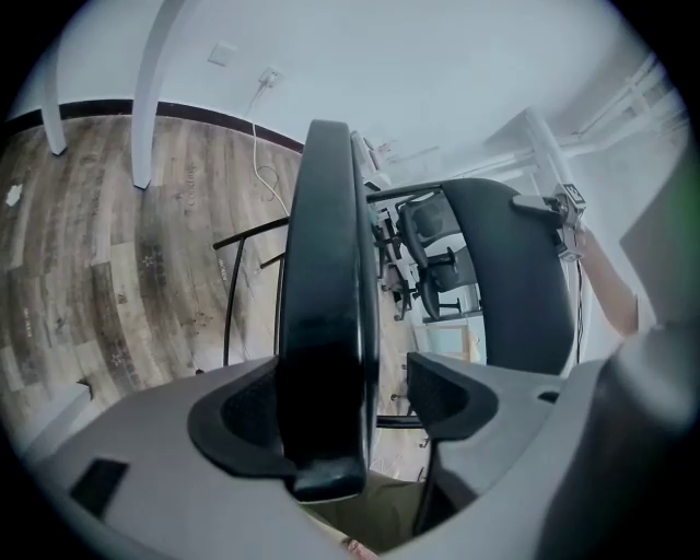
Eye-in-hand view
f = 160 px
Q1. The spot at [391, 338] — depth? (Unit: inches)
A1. 63.7 inches or so.

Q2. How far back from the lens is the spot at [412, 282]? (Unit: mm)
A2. About 2183 millimetres from the camera.

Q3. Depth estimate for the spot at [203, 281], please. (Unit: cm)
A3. Its depth is about 48.9 centimetres.

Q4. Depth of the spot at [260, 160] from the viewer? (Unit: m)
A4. Looks like 0.765 metres.

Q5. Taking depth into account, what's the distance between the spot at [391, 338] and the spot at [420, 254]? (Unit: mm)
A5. Just about 919 millimetres.

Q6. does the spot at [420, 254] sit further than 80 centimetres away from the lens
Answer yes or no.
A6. yes

